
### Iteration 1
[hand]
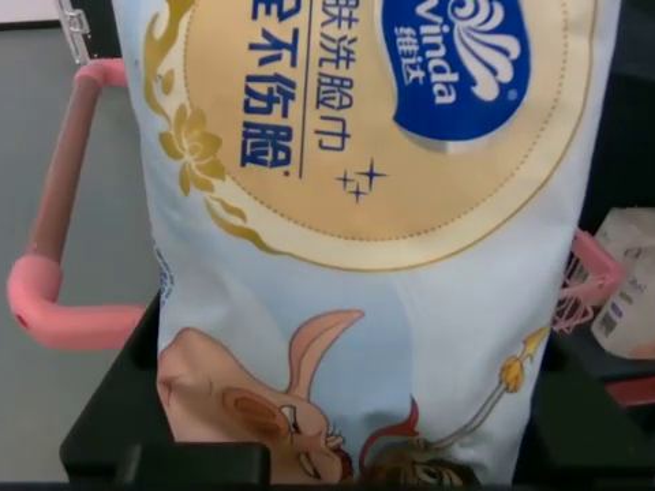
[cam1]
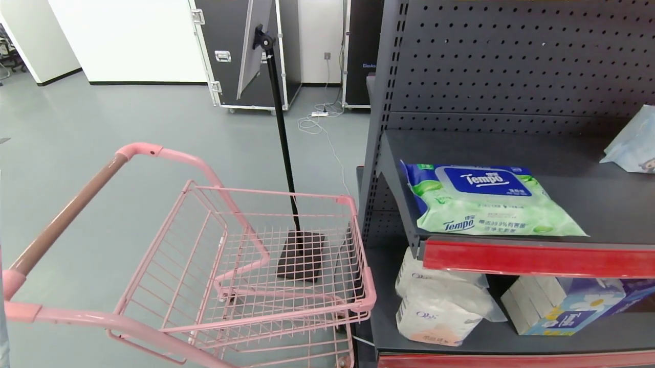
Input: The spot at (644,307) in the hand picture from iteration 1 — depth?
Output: 24.6 inches

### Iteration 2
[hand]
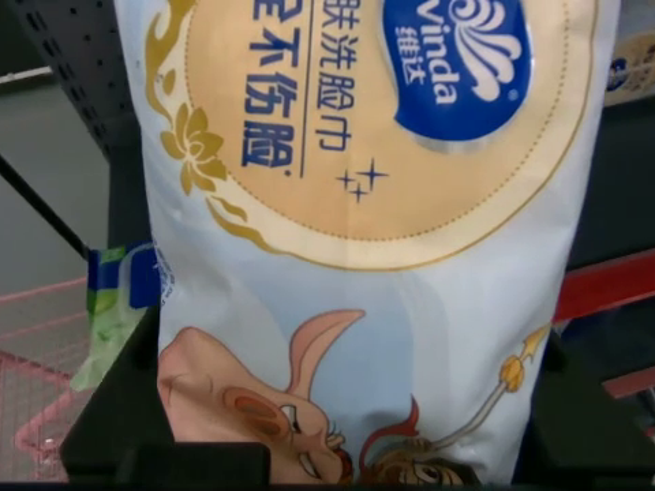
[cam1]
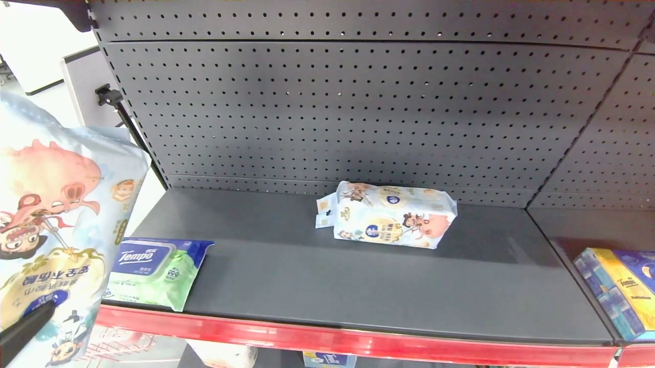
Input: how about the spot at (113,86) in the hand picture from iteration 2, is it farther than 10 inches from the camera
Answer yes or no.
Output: yes
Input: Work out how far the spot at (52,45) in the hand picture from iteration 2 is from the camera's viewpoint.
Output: 16.4 inches
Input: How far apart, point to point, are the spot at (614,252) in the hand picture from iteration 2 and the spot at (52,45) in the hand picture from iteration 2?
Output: 21.1 inches
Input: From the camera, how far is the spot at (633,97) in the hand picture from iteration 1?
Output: 27.0 inches
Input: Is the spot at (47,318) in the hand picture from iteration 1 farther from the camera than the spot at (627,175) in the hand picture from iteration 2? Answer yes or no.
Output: no
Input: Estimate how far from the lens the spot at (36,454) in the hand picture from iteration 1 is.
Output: 42.3 inches
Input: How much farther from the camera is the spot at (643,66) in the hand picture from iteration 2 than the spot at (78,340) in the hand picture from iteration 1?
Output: 6.6 inches
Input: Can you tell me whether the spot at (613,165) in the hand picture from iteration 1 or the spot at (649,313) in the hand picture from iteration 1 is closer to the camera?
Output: the spot at (649,313) in the hand picture from iteration 1
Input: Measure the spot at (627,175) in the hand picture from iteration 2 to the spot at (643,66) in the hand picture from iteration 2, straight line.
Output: 4.2 inches
